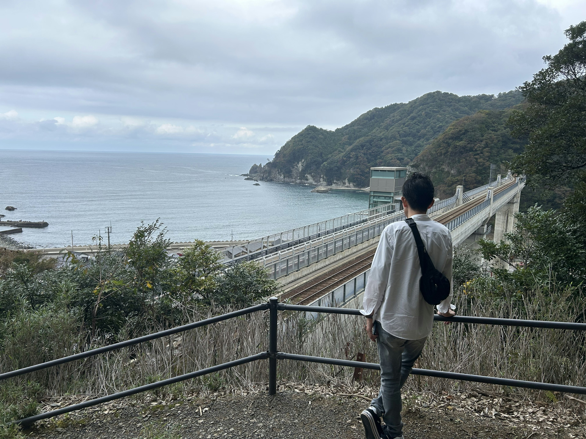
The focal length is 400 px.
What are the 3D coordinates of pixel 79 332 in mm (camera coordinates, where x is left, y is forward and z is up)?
(2833, 5273, -1499)

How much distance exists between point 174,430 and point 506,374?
238 centimetres

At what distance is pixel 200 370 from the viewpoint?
8.80 ft

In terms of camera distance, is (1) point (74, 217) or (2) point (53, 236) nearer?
(2) point (53, 236)

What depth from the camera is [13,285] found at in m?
8.50

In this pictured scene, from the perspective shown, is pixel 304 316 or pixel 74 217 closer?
pixel 304 316

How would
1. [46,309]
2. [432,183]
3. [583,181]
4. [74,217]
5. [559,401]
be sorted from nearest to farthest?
[432,183], [559,401], [46,309], [583,181], [74,217]

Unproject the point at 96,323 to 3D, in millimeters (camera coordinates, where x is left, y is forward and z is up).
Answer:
(3741, 7582, -1983)

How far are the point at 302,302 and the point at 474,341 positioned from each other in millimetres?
10676

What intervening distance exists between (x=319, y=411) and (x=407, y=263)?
1382mm

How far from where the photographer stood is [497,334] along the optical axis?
305 cm

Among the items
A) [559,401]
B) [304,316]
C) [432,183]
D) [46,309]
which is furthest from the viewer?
[46,309]

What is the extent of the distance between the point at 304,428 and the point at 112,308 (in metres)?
6.62

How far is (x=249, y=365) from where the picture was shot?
308 centimetres

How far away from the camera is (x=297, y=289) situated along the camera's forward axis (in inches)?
639

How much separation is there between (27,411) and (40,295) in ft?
22.8

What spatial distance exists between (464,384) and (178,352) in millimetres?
2349

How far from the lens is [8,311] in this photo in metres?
6.53

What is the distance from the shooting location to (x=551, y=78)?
616 inches

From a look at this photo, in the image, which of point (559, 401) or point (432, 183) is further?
point (559, 401)

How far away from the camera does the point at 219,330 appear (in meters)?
3.55

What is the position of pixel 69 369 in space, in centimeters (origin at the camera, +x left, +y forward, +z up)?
(205, 366, -139)

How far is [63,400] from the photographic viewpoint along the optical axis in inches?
123
